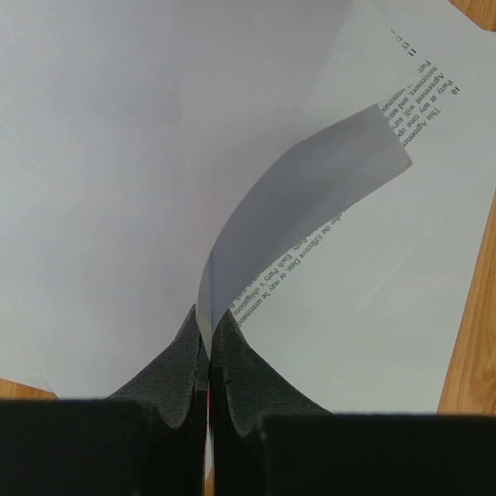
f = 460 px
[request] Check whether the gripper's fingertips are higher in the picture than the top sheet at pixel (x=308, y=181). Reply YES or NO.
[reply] NO.
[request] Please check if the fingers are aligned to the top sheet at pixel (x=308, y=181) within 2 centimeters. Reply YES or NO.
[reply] NO.
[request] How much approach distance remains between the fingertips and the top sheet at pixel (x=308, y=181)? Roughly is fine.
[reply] Still 8 centimeters.
